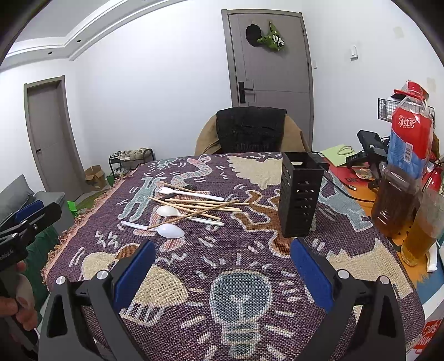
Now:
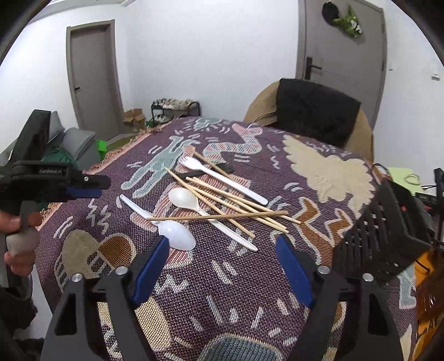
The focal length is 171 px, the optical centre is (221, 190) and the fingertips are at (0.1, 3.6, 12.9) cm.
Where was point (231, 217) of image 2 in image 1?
[201, 212]
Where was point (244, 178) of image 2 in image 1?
[204, 191]
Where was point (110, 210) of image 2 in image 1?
[115, 233]
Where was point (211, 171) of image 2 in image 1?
[181, 192]
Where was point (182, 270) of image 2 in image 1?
[181, 248]
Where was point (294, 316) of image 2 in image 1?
[263, 252]
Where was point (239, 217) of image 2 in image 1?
[207, 211]
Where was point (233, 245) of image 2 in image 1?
[208, 226]
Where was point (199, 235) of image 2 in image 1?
[184, 228]
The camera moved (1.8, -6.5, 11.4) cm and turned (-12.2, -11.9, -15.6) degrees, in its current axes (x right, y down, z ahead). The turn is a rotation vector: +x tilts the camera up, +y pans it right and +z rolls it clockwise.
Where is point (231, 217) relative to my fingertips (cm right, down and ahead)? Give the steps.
In image 1: (201, 212)
Lens distortion: small
Without the rotation = (201, 212) rotated by (12.2, 11.9, 15.6) degrees = (236, 174)
Disparity in y = 174 - 217 = -43 px
Pixels from centre = 174 - 190 = -16 px
Depth = (focal length * move down - pixels from centre * move ahead) / disparity = (171 * (-6.5) - (-16) * 11.4) / (-43) = (-1111.5 - (-182.4)) / (-43) = -929.1 / (-43) = 21.6 cm
Right of the camera = (x - centre x) * depth / focal length = (231 - 221) * 21.6 / 171 = 1.3 cm
Down from the camera = (y - centre y) * depth / focal length = (217 - 190) * 21.6 / 171 = 3.4 cm
Offset = (right, down, depth) - fingertips = (1.3, 3.4, 21.6) - (0.1, 3.6, 12.9) = (1.2, -0.2, 8.7) cm
Between the fingers? no
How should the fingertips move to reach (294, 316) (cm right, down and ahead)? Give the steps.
In image 1: (263, 252)
Lens distortion: too large to triangulate
Depth by eye ≈ 12.7 cm
Right of the camera ≈ 7.4 cm
Down from the camera ≈ 12.9 cm
Offset = (right, down, depth) - fingertips = (7.4, 12.9, 12.7) - (0.1, 3.6, 12.9) = (7.3, 9.3, -0.2) cm
Between the fingers? no
